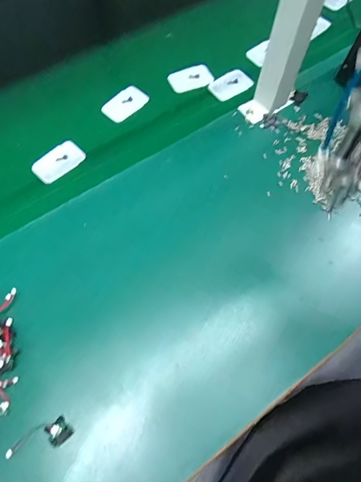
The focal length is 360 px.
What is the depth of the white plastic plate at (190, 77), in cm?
60.5
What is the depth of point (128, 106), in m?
0.568
